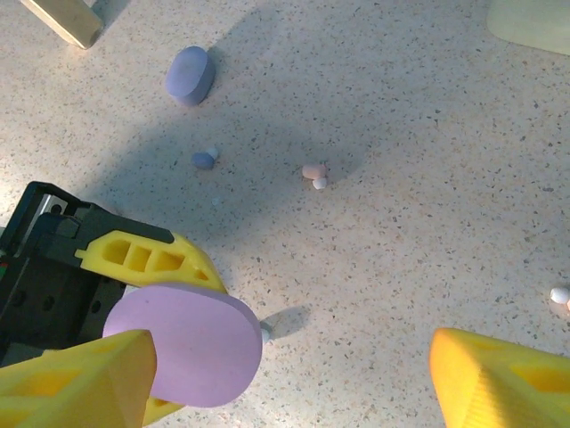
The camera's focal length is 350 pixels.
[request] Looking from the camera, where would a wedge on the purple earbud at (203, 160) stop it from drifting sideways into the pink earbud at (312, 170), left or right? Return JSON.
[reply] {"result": "right"}
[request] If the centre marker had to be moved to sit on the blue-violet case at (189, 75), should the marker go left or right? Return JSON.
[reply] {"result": "left"}
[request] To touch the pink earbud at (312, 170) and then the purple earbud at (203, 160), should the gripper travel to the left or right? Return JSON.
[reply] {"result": "left"}
